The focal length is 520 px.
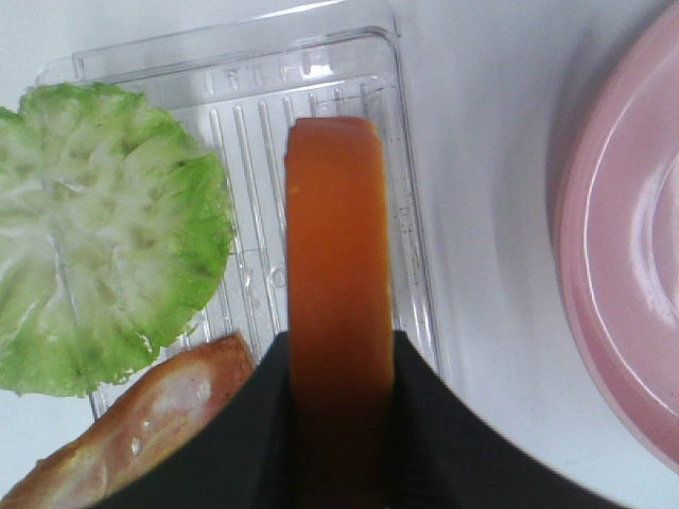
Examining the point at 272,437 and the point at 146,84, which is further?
the point at 146,84

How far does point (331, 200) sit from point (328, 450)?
0.140 ft

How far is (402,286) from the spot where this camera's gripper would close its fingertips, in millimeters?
111

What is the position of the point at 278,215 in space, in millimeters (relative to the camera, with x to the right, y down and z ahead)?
(-26, -7, 232)

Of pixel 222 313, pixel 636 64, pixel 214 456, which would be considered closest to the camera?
pixel 214 456

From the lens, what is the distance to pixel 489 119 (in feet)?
0.704

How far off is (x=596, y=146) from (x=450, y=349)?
10.1 centimetres

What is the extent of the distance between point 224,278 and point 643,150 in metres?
0.180

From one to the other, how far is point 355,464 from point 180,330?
15.6 cm

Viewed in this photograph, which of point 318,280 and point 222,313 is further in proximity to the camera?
point 222,313

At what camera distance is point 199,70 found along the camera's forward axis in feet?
0.744

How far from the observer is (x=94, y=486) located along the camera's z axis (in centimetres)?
19.1

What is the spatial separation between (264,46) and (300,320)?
165 mm

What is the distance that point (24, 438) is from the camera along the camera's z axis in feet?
0.868

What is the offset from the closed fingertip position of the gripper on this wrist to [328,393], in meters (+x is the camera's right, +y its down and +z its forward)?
(-0.001, -0.004, -0.031)

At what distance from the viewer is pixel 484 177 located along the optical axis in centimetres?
21.8

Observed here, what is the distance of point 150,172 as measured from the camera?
0.208 meters

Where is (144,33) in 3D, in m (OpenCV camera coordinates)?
(-0.083, -0.085, 0.228)

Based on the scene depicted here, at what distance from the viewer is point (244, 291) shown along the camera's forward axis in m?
0.239

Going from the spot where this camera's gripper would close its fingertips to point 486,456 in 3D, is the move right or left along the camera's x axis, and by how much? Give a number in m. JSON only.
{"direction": "right", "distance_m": 0.020}

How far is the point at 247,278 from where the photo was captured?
238 millimetres

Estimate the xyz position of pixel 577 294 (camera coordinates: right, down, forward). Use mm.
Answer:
(91, 24, 201)

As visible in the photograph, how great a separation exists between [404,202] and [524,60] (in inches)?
2.87

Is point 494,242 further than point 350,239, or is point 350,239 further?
point 494,242

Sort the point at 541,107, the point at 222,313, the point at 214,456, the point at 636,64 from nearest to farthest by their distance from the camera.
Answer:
1. the point at 214,456
2. the point at 636,64
3. the point at 541,107
4. the point at 222,313

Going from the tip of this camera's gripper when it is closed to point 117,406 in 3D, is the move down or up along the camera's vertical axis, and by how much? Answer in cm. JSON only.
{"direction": "down", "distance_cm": 3.7}

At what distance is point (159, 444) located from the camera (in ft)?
0.752
